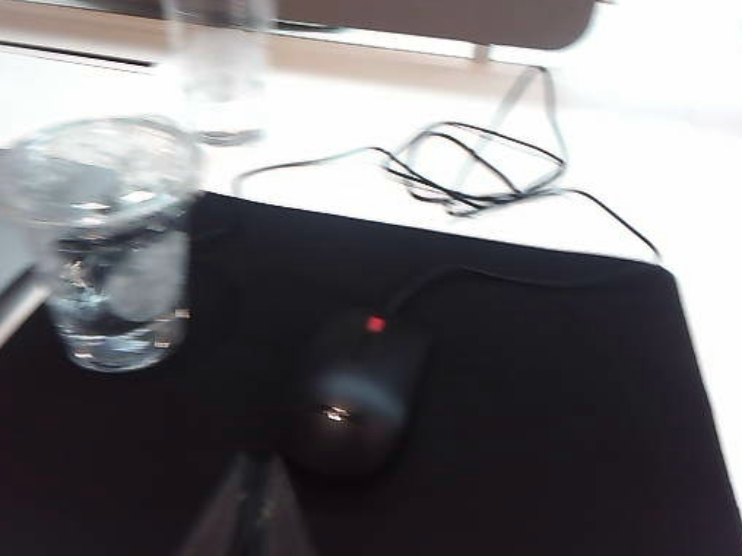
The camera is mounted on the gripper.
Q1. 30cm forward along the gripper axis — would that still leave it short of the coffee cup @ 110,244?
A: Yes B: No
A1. B

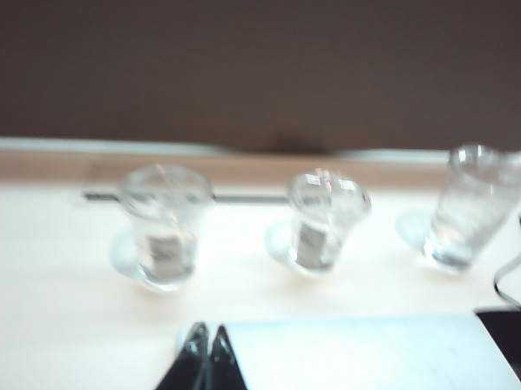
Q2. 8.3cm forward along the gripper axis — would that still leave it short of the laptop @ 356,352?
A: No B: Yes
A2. B

